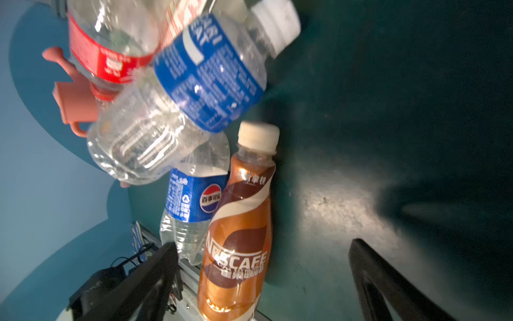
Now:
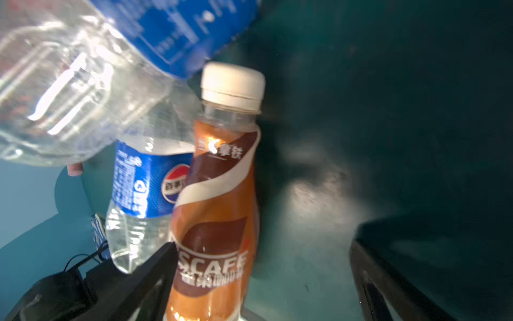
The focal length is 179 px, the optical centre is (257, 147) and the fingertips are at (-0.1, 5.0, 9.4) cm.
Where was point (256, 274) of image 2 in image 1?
[267, 278]
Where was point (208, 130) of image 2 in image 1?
[241, 165]
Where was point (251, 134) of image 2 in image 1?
[271, 169]
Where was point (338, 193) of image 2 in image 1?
[324, 212]
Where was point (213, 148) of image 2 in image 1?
[244, 176]
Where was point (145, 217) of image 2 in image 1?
[188, 222]
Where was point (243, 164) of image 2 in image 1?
[265, 188]
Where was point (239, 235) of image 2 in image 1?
[262, 239]
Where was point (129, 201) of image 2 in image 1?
[178, 209]
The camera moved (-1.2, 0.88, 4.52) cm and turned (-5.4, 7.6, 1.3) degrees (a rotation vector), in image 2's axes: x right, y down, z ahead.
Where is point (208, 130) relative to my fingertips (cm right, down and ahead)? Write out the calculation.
In image 1: (241, 165)
Lens distortion: small, but non-square pixels can throw off triangulation
Depth ≈ 8.8 cm
Right of the camera = (x - centre x) · depth / focal length = (208 - 257) · 8.8 / 179 = -2.4 cm
Down from the camera = (y - centre y) · depth / focal length = (130 - 147) · 8.8 / 179 = -0.8 cm
Offset = (right, down, depth) - fingertips = (-2.4, -0.8, 8.8) - (-0.1, 5.0, 9.4) = (-2.3, -5.8, -0.6) cm
Would closing now pinch that exact spot? no
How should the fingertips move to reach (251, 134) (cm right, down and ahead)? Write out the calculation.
In image 1: (271, 169)
Lens distortion: small, but non-square pixels can throw off triangulation
Depth ≈ 9.4 cm
Right of the camera = (x - centre x) · depth / focal length = (251 - 257) · 9.4 / 179 = -0.3 cm
Down from the camera = (y - centre y) · depth / focal length = (134 - 147) · 9.4 / 179 = -0.7 cm
Offset = (right, down, depth) - fingertips = (-0.3, -0.7, 9.4) - (-0.1, 5.0, 9.4) = (-0.2, -5.7, 0.0) cm
Would closing now pinch that exact spot? no
